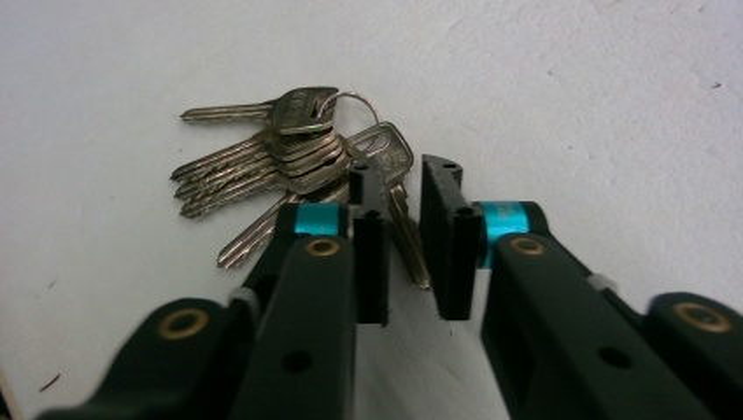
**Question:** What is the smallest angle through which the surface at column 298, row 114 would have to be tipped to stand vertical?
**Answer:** About 81°

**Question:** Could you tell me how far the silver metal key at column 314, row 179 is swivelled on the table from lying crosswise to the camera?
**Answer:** About 12°

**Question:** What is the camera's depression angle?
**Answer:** About 71°

